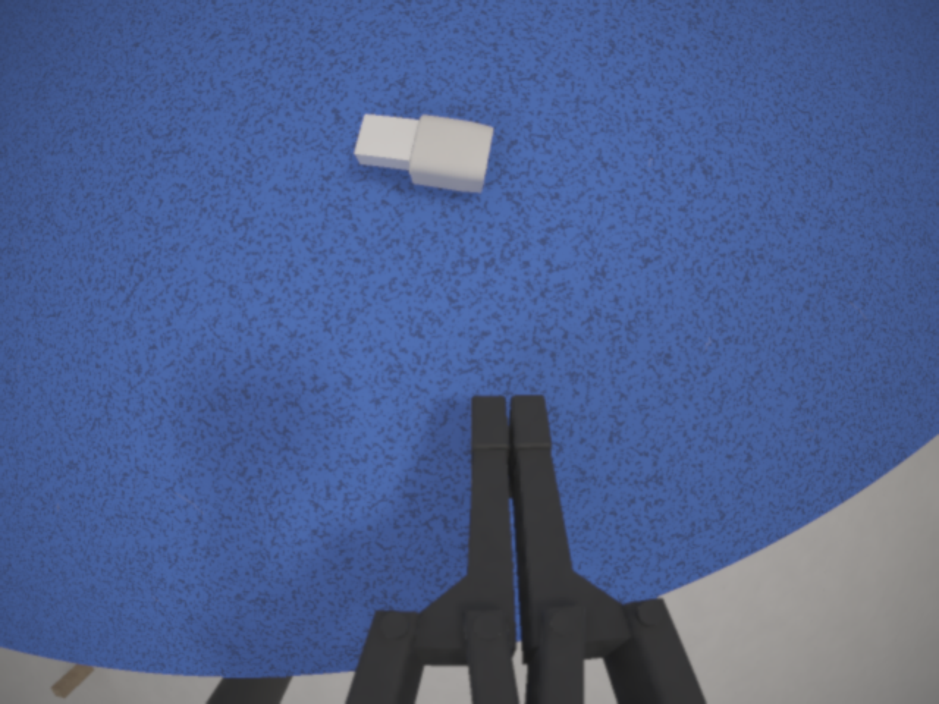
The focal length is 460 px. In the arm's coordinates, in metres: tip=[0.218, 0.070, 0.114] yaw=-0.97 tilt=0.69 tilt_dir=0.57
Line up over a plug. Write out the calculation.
Plug: pixel (427, 150)
Where the gripper would land if lowered vertically: (500, 414)
Error right in the image ≈ -0.020 m
Error up in the image ≈ 0.070 m
Image right, in the arm's axes = (cos(yaw), sin(yaw)) = (cos(-0.97), sin(-0.97)) = (0.565, -0.825)
Image up, in the arm's axes = (-sin(yaw), cos(yaw)) = (0.825, 0.565)
Move = error right · image right + error up · image up = -0.020 · (0.565, -0.825) + 0.070 · (0.825, 0.565) = (0.046, 0.056) m
Target = tip + move = (0.218, 0.070) + (0.046, 0.056) = (0.264, 0.126) m
Length of the move = √(0.046² + 0.056²) = 0.072 m
Lined up to begin with (within 0.02 m)? 0.072 ≥ 0.02, so no
